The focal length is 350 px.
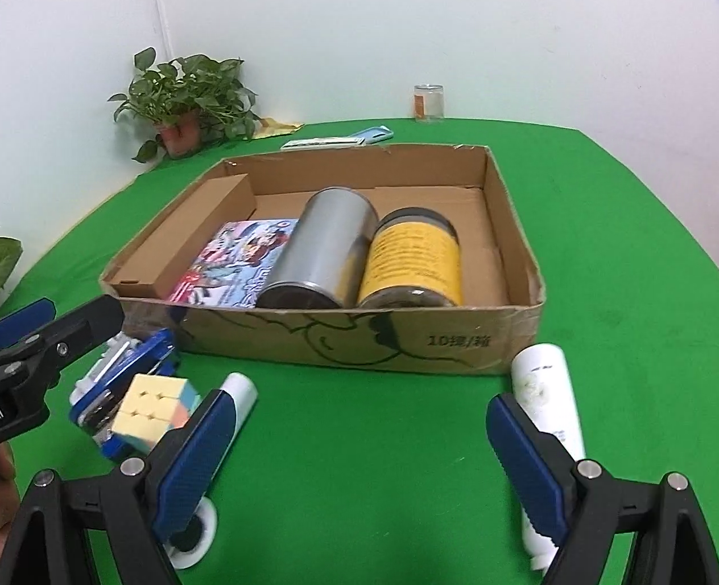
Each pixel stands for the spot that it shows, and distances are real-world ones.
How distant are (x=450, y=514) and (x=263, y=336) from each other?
0.196m

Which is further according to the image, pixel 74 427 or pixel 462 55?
pixel 462 55

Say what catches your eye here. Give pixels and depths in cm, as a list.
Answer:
- cardboard box (357, 346): 26.2 cm

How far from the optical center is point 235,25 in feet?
2.703

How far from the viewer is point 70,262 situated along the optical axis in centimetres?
54.3

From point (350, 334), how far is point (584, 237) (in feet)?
1.207

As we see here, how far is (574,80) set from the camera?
2.521ft

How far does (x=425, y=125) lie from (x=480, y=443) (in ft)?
2.908

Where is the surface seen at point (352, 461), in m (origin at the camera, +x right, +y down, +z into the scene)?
(-0.005, 0.121, 0.232)

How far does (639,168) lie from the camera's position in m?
0.878

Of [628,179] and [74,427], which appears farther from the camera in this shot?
[628,179]

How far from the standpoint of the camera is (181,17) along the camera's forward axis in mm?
798

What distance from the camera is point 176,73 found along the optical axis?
2.588ft

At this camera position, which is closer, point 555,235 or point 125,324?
point 125,324

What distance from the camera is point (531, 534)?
15.6 centimetres

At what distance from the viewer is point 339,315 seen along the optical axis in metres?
0.243

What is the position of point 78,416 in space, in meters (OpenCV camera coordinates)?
(-0.243, 0.107, 0.214)

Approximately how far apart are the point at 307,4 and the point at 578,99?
2.867ft
